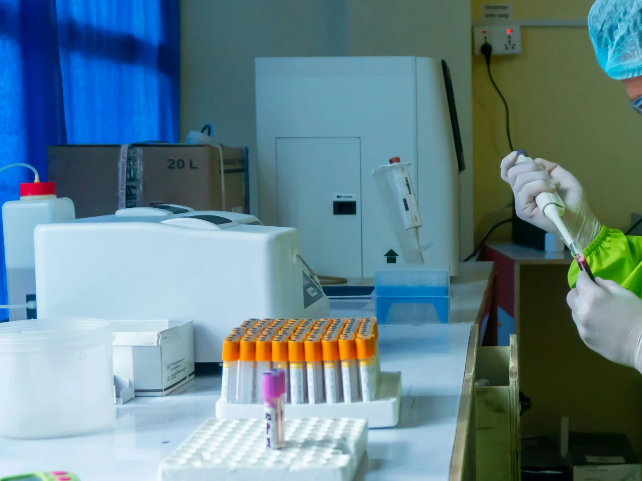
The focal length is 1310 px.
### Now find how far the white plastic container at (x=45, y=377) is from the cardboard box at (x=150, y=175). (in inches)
38.8 in

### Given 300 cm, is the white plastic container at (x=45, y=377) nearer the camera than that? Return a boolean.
true

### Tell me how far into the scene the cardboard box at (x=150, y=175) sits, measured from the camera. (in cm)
243.3 cm

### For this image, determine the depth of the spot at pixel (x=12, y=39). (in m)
2.256 m

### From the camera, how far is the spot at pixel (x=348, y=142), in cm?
265.5 cm

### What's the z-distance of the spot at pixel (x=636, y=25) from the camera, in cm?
164.4 cm

